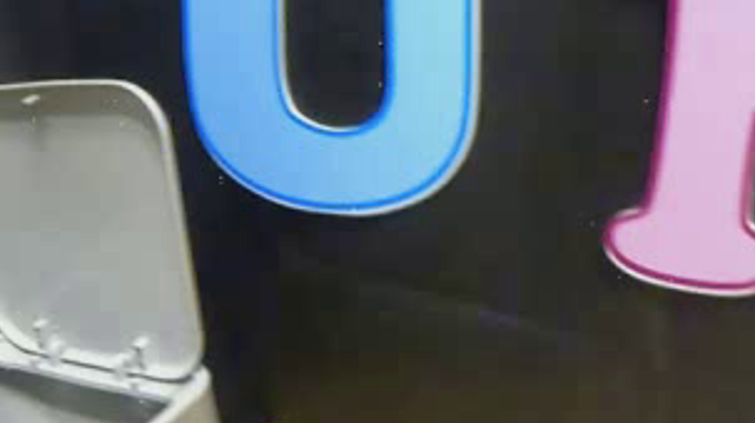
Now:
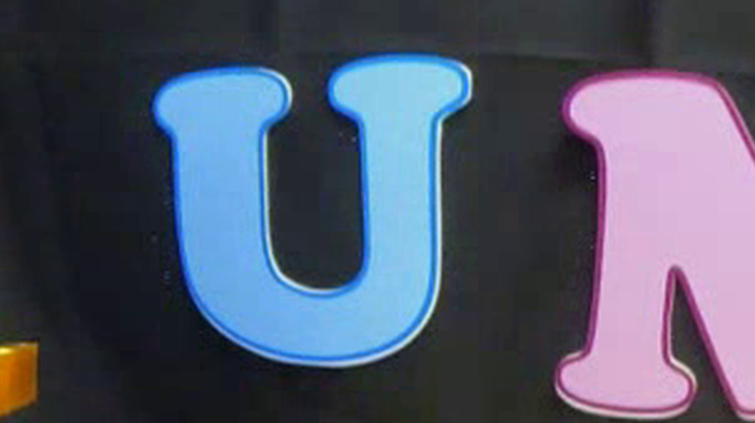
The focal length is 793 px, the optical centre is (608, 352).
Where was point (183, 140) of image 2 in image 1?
out of view
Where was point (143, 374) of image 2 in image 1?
hidden
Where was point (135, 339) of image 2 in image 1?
hidden
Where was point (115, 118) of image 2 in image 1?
out of view
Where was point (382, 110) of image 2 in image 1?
out of view
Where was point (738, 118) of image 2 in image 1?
out of view
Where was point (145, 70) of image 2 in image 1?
out of view
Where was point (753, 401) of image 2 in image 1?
out of view
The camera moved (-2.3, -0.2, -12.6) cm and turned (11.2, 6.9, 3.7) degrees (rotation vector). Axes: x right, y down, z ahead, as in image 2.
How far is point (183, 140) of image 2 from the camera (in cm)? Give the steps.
In image 1: out of view, so can't triangulate
Depth ≈ 69.9 cm
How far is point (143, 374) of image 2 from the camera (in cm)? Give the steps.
In image 1: hidden, so can't triangulate
Depth ≈ 79.0 cm
